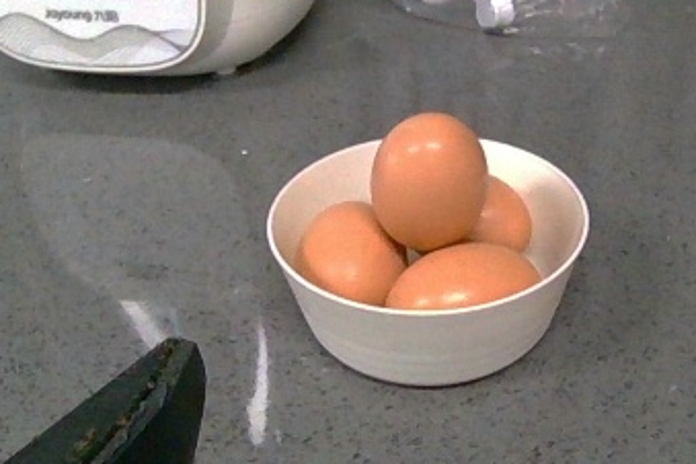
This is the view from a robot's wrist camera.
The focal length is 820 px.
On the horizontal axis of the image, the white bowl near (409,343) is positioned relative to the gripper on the left.
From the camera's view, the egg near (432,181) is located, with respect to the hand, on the left.
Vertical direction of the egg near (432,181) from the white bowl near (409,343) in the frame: up
